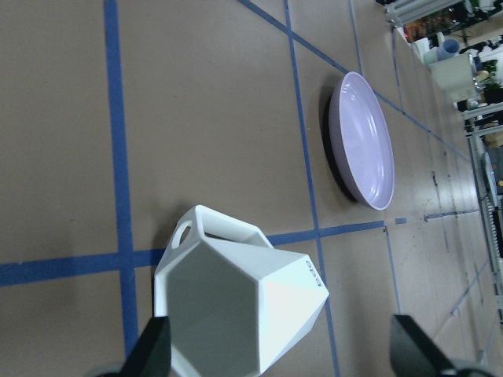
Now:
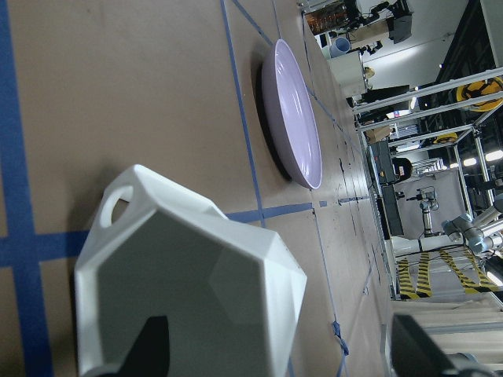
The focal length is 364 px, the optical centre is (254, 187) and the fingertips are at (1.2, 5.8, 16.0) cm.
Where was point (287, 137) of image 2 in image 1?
[348, 165]
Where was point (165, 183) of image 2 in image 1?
[218, 217]
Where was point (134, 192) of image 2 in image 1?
[192, 226]
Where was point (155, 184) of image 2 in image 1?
[208, 219]
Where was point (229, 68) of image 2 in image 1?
[295, 108]
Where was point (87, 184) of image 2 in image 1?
[167, 218]
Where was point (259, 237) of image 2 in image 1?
[277, 261]
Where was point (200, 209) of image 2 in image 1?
[244, 236]
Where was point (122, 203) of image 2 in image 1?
[189, 231]
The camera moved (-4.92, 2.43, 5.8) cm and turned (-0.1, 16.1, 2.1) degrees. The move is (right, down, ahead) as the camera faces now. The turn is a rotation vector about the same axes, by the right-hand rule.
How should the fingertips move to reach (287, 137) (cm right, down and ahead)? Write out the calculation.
Match in image 1: (348, 165)
Lens distortion: small
Without the rotation = (348, 165) rotated by (0.1, -16.1, -2.1) degrees = (243, 164)
Shift in x = 243 − 287 = -44 px
Pixels from centre = 243 − 254 = -11 px
Depth = (focal length × move right − pixels from centre × move ahead) / shift = (364 × (-4.92) − (-11) × 5.8) / (-44) = (-1790.88 − (-63.8)) / (-44) = -1727.08 / (-44) = 39.3 cm
Right of the camera = (x − centre x) × depth / focal length = (287 − 254) × 39.3 / 364 = 3.6 cm
Down from the camera = (y − centre y) × depth / focal length = (137 − 187) × 39.3 / 364 = -5.4 cm
Offset = (right, down, depth) − fingertips = (3.6, -5.4, 39.3) − (1.2, 5.8, 16.0) = (2.4, -11.2, 23.3) cm
Would the fingertips close on that exact spot? no
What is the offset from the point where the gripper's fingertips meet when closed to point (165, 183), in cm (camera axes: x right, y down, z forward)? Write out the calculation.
Match in image 1: (218, 217)
Lens distortion: small
Without the rotation = (218, 217) rotated by (0.1, -16.1, -2.1) degrees = (110, 222)
Shift in x = 110 − 165 = -55 px
Pixels from centre = 110 − 254 = -144 px
Depth = (focal length × move right − pixels from centre × move ahead) / shift = (364 × (-4.92) − (-144) × 5.8) / (-55) = (-1790.88 − (-835.2)) / (-55) = -955.68 / (-55) = 17.4 cm
Right of the camera = (x − centre x) × depth / focal length = (165 − 254) × 17.4 / 364 = -4.3 cm
Down from the camera = (y − centre y) × depth / focal length = (183 − 187) × 17.4 / 364 = -0.2 cm
Offset = (right, down, depth) − fingertips = (-4.3, -0.2, 17.4) − (1.2, 5.8, 16.0) = (-5.5, -6.0, 1.4) cm
Would the fingertips close on that exact spot? no
